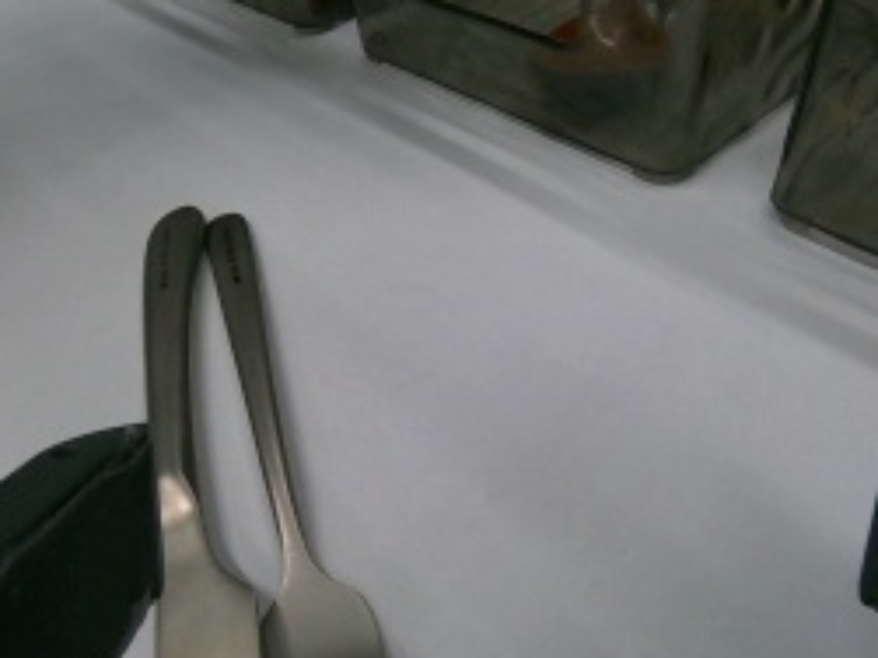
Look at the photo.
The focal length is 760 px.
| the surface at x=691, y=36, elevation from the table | 4.2 centimeters |
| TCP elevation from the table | 4.5 centimeters |
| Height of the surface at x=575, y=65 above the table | 2.7 centimeters |
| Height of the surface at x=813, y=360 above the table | 0.0 centimeters |
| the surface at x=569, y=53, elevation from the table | 3.0 centimeters |
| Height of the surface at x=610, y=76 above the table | 2.7 centimeters |
